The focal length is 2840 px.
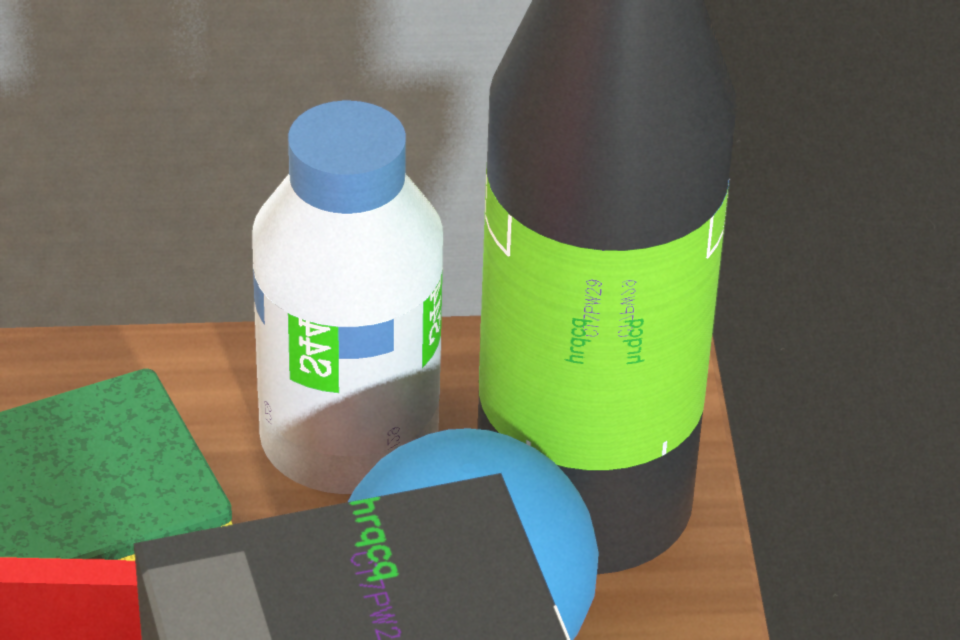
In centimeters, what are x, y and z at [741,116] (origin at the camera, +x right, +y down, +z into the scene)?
(22.0, -17.1, 238.1)

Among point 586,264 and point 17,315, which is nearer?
point 586,264

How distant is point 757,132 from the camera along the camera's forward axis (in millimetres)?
2366

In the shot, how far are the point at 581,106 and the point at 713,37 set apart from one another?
1.50 inches

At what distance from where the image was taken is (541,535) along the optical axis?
0.69 meters

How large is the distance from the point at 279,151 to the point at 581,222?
1.746 ft

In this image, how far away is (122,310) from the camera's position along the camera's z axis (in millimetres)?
1249

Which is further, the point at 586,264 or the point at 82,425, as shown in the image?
the point at 82,425

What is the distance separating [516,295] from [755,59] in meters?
1.77

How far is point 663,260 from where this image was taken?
0.69 meters

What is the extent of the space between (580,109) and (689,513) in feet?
0.51

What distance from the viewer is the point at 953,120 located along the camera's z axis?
2.38 meters

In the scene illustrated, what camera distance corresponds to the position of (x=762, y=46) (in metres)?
2.45

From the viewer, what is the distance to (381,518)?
37.9cm

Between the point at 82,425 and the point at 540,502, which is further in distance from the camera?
the point at 82,425

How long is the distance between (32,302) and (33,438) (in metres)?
0.49

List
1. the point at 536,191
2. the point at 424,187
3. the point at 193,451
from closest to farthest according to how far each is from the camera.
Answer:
the point at 536,191, the point at 193,451, the point at 424,187

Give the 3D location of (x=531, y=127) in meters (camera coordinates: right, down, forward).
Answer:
(0.012, -0.045, 0.668)

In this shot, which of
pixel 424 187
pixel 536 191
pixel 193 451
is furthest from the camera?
pixel 424 187

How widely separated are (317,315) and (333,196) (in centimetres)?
3.4

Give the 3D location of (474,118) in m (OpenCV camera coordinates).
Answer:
(-0.002, -0.084, 1.189)

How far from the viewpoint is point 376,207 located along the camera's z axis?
72.4 cm

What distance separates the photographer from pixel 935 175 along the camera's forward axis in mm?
2330
